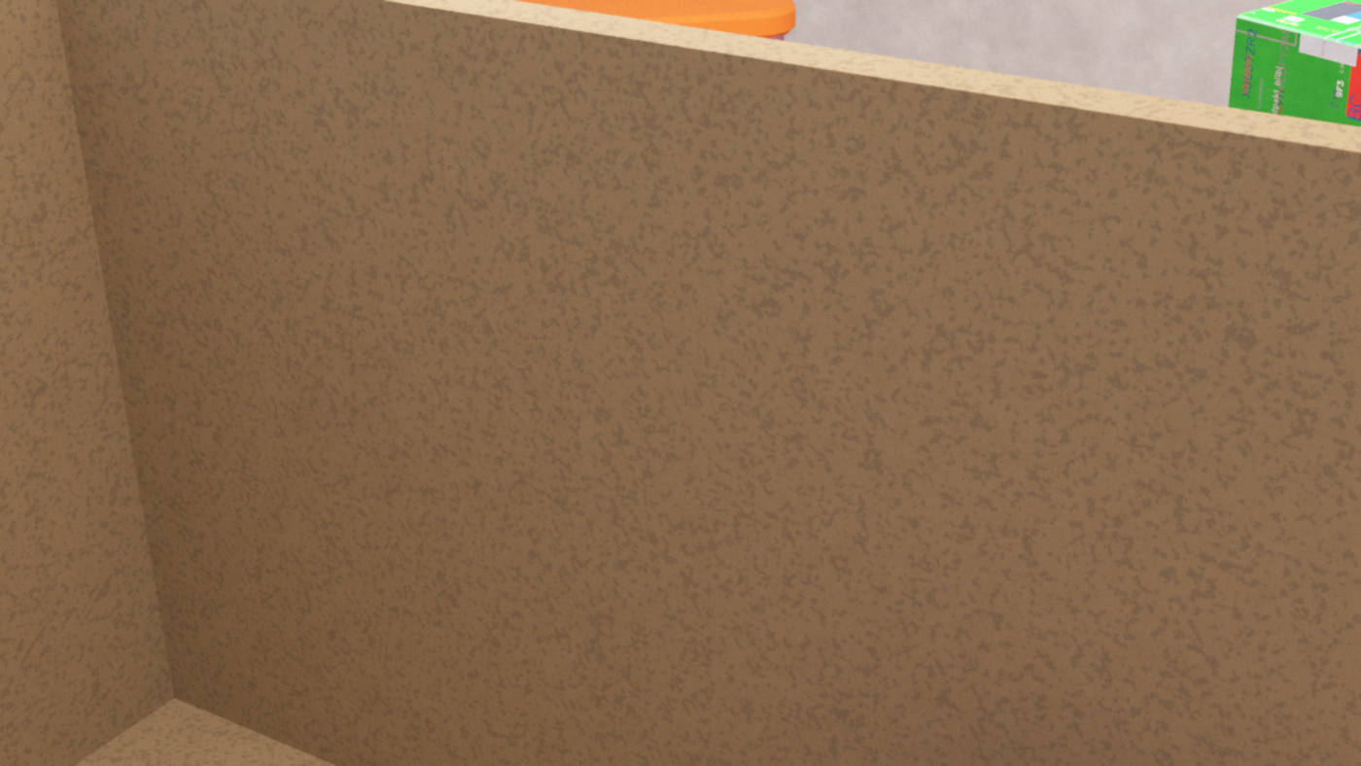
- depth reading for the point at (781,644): 434 mm.
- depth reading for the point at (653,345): 421 mm.
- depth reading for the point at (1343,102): 677 mm.
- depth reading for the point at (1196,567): 368 mm.
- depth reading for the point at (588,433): 442 mm.
